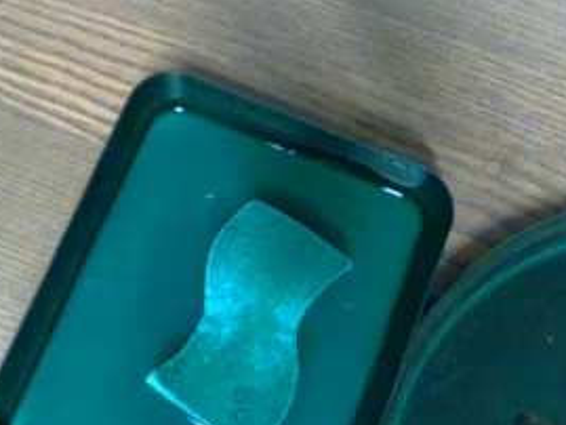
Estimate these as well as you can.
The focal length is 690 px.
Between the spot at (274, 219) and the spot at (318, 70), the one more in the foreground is the spot at (274, 219).
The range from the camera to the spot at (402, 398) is 37 cm.
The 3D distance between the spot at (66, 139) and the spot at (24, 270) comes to 8 cm.
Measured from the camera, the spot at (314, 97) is 43 cm away.
